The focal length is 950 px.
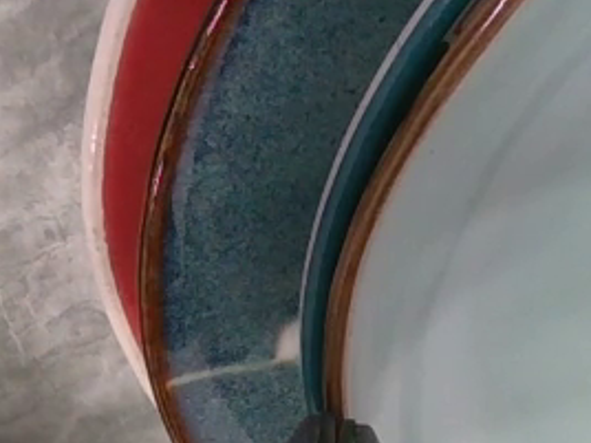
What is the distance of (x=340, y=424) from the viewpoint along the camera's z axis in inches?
5.34

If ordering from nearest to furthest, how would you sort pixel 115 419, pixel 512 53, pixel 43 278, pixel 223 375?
pixel 512 53, pixel 223 375, pixel 43 278, pixel 115 419

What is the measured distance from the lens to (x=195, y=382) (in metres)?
0.151

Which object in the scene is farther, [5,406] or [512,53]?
[5,406]

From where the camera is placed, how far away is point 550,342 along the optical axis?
159 millimetres

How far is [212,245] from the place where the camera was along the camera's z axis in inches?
5.43

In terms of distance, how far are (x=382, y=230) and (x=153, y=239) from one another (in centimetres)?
3.3

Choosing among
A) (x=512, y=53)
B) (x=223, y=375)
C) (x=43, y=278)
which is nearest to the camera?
(x=512, y=53)

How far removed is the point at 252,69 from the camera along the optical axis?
0.125 m

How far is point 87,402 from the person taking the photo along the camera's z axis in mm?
203

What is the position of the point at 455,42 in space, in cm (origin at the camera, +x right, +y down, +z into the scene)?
(2.0, -2.2, 12.2)

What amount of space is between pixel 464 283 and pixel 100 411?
9.4 cm

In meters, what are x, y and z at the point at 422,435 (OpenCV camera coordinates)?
(0.022, 0.037, 0.163)

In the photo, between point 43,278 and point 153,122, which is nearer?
point 153,122

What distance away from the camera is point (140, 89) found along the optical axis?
5.05 inches

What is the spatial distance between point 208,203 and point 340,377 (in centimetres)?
3.6

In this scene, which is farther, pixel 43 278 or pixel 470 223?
pixel 43 278

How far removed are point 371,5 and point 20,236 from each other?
0.086 meters

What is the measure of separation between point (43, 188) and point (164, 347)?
0.141 ft

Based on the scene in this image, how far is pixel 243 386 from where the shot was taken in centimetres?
15.1

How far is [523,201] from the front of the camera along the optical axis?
14.1cm

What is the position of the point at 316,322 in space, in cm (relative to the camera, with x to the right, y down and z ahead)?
(0.3, 1.5, 14.3)

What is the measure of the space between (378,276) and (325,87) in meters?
0.030
